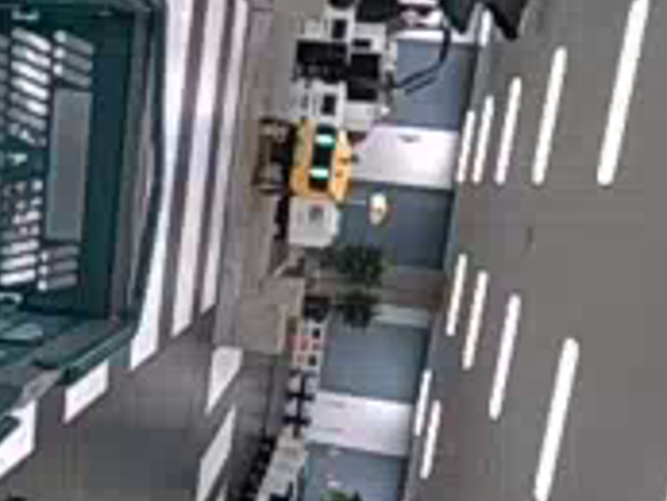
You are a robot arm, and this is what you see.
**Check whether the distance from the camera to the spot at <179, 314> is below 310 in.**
yes

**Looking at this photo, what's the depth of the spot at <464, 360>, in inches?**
428.9 in

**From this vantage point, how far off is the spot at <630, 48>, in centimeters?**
629.8 cm

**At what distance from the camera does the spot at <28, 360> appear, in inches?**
15.2 in

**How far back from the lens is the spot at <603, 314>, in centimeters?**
596.4 cm

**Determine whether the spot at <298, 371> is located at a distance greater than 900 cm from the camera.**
yes

